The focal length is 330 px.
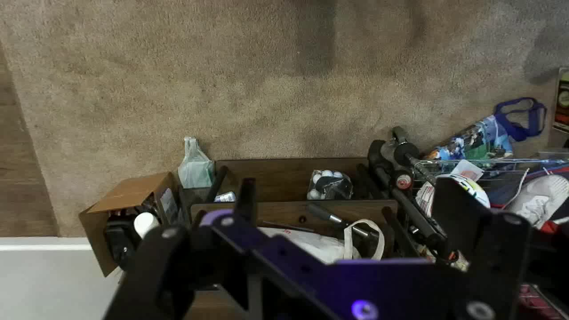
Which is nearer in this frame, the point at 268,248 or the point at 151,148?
the point at 268,248

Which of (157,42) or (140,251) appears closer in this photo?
(140,251)

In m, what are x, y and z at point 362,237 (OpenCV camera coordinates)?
(0.232, 0.235, 1.005)

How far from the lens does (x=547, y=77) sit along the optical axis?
4.253ft

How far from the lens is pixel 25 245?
1552 millimetres

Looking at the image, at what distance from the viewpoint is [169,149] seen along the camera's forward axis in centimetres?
141.6

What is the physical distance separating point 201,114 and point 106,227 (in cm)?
56.3

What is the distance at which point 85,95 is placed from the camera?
4.376 feet

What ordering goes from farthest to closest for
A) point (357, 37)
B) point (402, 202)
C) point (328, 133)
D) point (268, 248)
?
point (328, 133), point (357, 37), point (402, 202), point (268, 248)

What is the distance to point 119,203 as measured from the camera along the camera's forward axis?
118.7 cm

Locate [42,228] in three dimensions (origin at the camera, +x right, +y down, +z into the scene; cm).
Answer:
(-118.3, 32.7, 158.4)

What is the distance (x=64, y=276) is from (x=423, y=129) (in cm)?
161.4

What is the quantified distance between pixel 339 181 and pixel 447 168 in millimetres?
401

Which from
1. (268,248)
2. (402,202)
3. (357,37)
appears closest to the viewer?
(268,248)

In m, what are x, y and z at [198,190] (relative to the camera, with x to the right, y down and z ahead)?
(-0.382, 0.124, 1.410)

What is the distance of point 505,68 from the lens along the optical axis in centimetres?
128.5

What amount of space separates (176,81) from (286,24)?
0.489m

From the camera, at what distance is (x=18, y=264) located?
4.677 ft

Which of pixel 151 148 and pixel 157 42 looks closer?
pixel 157 42

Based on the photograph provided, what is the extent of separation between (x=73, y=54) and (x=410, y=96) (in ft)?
4.419

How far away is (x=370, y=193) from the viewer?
1.190 meters

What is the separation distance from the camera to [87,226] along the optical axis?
3.864ft

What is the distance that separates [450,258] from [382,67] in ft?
2.458
